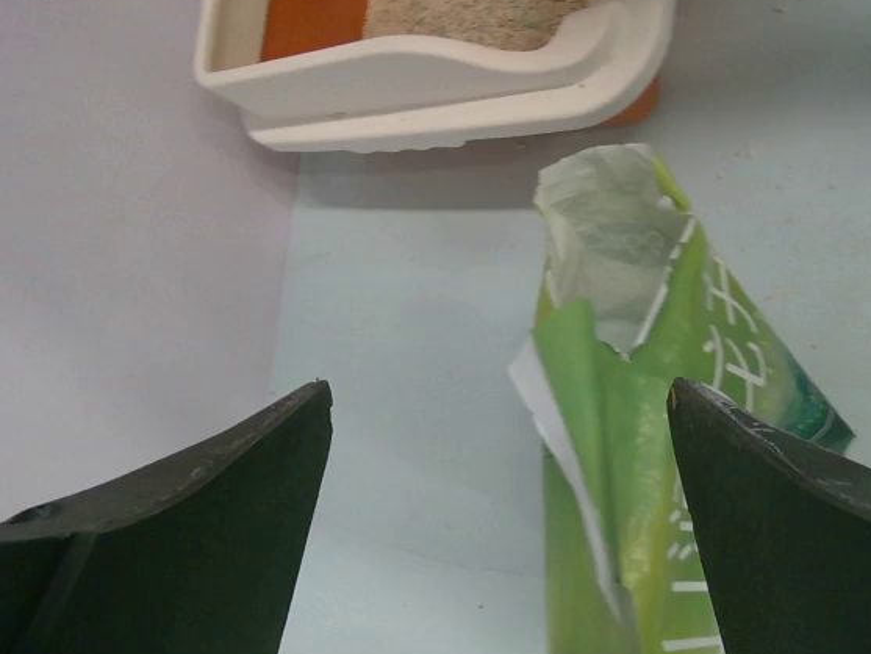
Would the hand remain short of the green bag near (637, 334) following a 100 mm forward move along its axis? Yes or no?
no
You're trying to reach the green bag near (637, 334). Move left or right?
I'm going with right.
